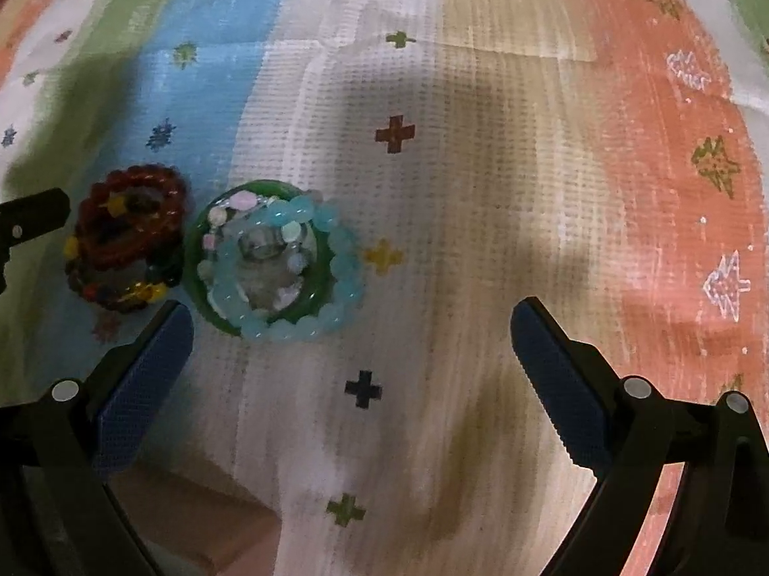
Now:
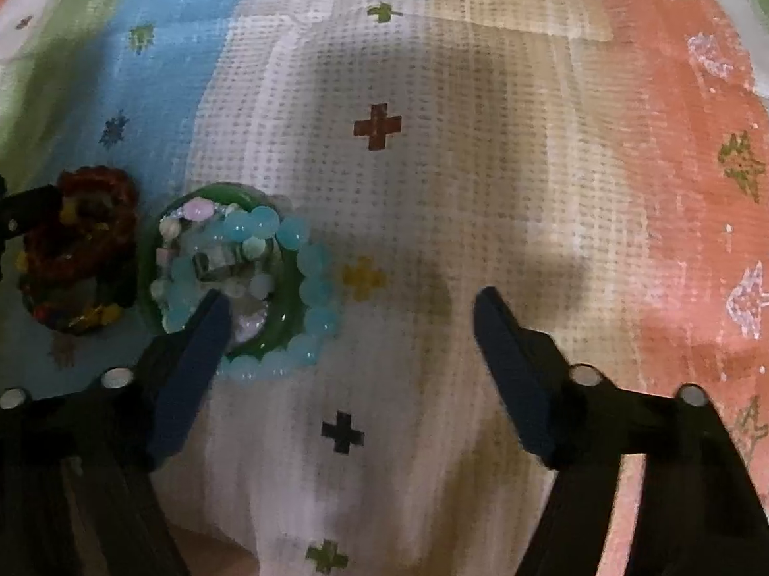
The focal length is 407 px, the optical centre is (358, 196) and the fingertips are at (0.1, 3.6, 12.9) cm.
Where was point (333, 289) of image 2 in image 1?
[358, 265]
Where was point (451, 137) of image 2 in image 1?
[455, 142]
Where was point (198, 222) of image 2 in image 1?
[243, 211]
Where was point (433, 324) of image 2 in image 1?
[440, 293]
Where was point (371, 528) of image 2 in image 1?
[387, 479]
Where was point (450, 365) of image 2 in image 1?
[455, 327]
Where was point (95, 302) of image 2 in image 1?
[146, 281]
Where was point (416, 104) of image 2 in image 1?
[426, 115]
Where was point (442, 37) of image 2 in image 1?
[449, 60]
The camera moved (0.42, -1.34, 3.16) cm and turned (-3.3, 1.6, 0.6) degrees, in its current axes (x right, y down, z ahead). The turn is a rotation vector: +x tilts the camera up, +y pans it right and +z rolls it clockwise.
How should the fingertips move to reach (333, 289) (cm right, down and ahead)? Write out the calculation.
In image 1: (358, 265)
Lens distortion: small
With the camera's turn undone = (358, 265) rotated by (3.3, -1.6, -0.6) degrees = (347, 241)
Parallax in y = 241 - 289 = -48 px
Pixels from centre = 241 - 196 = 45 px
Depth = (focal length * move down - pixels from centre * move ahead) / parallax = (407 * (-1.34) - 45 * 3.16) / (-48) = (-545.38 - 142.2) / (-48) = -687.58 / (-48) = 14.3 cm
Right of the camera = (x - centre x) * depth / focal length = (333 - 358) * 14.3 / 407 = -0.9 cm
Down from the camera = (y - centre y) * depth / focal length = (289 - 196) * 14.3 / 407 = 3.3 cm
From the fingertips = (right, down, depth) - fingertips = (-0.9, 3.3, 14.3) - (0.1, 3.6, 12.9) = (-1.0, -0.3, 1.4) cm
Between the fingers? maybe
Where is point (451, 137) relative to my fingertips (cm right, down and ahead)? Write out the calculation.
In image 1: (455, 142)
Lens distortion: small
With the camera's turn undone = (455, 142) rotated by (3.3, -1.6, -0.6) degrees = (443, 117)
Parallax in y = 117 - 137 = -20 px
Pixels from centre = 117 - 196 = -79 px
Depth = (focal length * move down - pixels from centre * move ahead) / parallax = (407 * (-1.34) - (-79) * 3.16) / (-20) = (-545.38 - (-249.64)) / (-20) = -295.74 / (-20) = 14.8 cm
Right of the camera = (x - centre x) * depth / focal length = (451 - 358) * 14.8 / 407 = 3.4 cm
Down from the camera = (y - centre y) * depth / focal length = (137 - 196) * 14.8 / 407 = -2.1 cm
From the fingertips = (right, down, depth) - fingertips = (3.4, -2.1, 14.8) - (0.1, 3.6, 12.9) = (3.3, -5.7, 1.9) cm
Between the fingers? no
